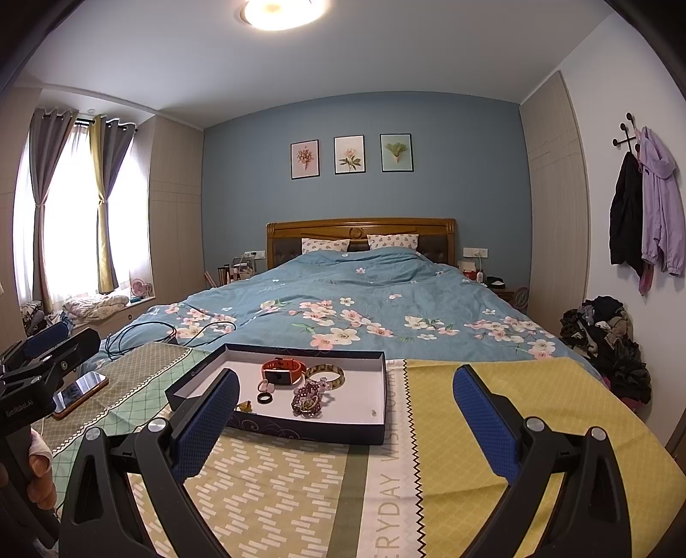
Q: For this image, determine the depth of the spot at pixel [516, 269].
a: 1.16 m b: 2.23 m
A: b
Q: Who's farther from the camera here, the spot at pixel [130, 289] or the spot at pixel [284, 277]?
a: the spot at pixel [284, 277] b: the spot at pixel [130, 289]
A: b
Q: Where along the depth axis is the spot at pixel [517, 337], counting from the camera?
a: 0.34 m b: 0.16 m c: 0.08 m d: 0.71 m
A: d
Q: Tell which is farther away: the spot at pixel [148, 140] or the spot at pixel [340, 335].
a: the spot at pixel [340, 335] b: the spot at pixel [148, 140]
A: b
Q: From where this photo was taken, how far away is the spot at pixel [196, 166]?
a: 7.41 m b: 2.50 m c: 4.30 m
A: b
